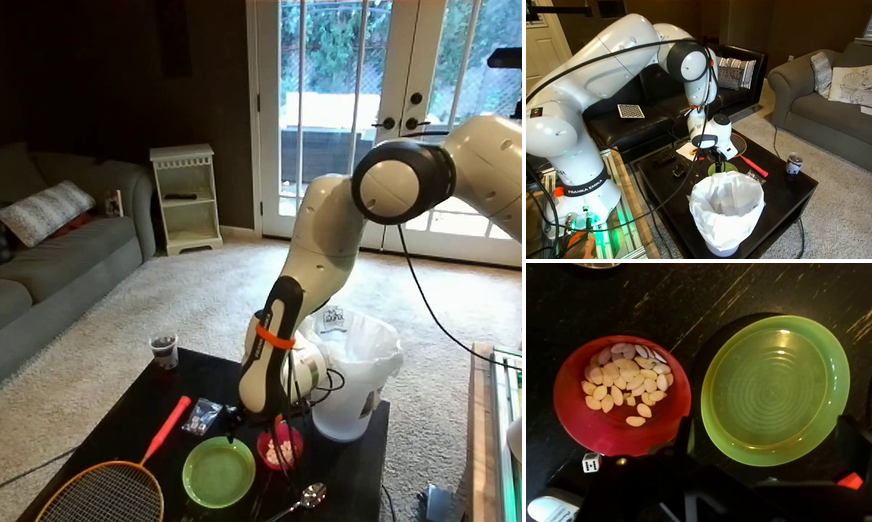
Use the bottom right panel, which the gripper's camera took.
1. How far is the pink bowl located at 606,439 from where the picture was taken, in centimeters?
29.0 centimeters
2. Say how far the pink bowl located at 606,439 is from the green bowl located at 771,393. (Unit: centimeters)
19.7 centimeters
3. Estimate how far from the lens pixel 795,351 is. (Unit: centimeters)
30.6 centimeters
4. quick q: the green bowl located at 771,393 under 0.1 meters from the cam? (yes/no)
No
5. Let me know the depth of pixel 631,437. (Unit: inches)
11.8 inches
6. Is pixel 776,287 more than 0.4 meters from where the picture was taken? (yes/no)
No
